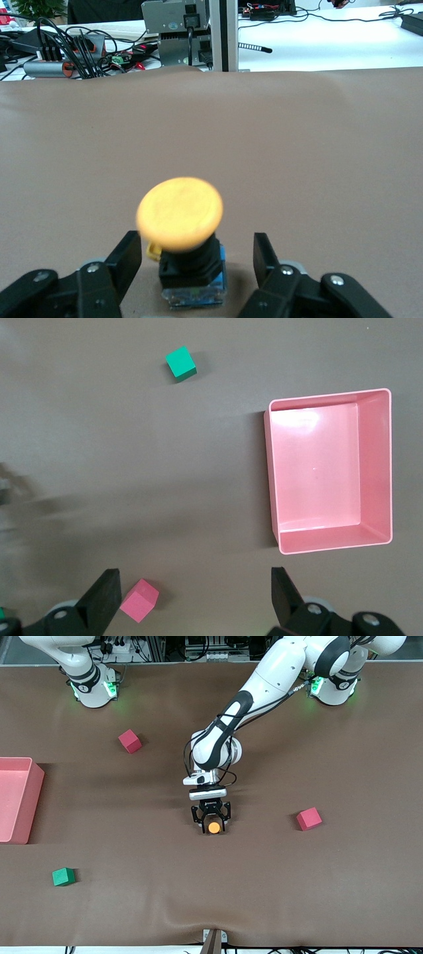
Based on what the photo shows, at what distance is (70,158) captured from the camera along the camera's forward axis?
0.281m

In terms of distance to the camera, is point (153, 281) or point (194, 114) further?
point (194, 114)

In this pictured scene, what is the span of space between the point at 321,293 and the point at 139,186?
0.175 m

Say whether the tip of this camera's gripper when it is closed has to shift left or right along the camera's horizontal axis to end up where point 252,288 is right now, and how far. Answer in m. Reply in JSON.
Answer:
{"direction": "right", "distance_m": 0.034}

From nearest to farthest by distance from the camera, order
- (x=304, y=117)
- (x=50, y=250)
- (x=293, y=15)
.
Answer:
(x=50, y=250)
(x=304, y=117)
(x=293, y=15)

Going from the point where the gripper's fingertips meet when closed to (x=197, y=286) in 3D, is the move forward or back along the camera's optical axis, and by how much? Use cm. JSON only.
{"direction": "back", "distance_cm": 3.7}

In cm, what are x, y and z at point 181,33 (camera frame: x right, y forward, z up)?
(-6.7, 53.4, 27.0)

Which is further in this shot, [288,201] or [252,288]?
[288,201]

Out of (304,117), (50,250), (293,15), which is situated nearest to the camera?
(50,250)

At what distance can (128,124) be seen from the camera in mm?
330

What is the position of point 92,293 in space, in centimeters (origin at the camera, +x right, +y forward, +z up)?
(-4.4, 9.3, -4.8)

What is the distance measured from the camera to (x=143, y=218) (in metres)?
0.108

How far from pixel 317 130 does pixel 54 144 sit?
30.8 cm

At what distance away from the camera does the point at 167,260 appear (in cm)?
12.1

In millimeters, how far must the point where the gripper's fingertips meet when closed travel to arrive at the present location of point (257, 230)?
51

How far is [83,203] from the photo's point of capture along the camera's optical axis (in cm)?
22.3

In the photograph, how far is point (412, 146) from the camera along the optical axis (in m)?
0.254

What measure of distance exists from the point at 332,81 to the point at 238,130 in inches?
7.77

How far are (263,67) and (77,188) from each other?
15.87 inches

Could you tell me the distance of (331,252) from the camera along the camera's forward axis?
0.171m

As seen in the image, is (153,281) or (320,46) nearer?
(153,281)

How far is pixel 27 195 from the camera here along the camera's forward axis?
0.237 meters

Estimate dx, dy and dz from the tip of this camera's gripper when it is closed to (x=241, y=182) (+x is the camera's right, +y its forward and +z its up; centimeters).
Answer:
(3.5, 6.6, 4.4)

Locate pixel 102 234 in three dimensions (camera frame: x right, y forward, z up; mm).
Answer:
(-86, 196, -56)

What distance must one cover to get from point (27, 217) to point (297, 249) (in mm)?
219

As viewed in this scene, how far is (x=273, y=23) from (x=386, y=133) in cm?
70.6

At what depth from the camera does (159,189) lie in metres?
0.119
